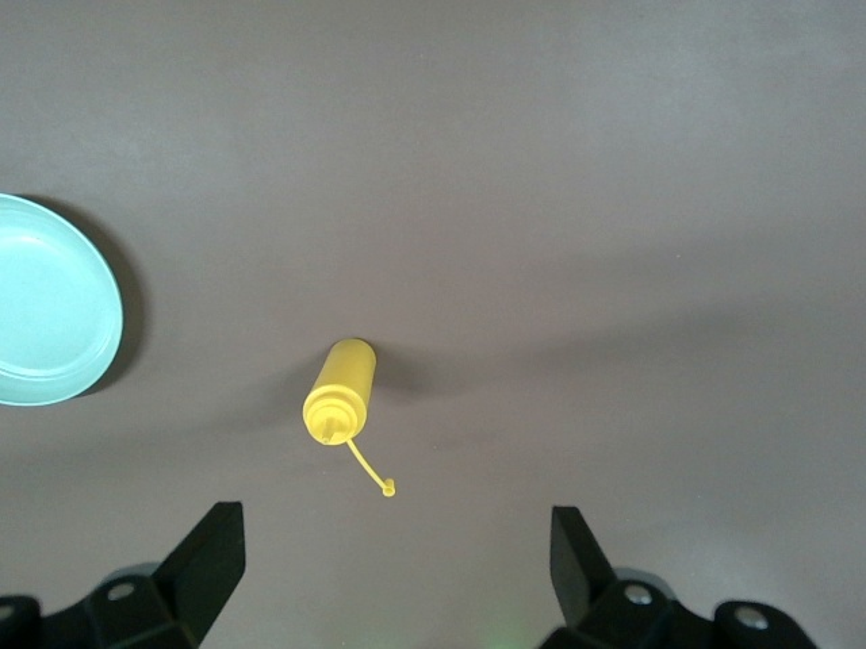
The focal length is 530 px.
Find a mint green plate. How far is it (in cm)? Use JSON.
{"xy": [61, 311], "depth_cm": 49.1}
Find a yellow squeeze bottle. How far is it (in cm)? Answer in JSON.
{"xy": [334, 406], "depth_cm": 39.7}
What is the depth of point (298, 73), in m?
0.456
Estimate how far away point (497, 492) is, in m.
0.574
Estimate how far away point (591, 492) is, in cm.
58.1
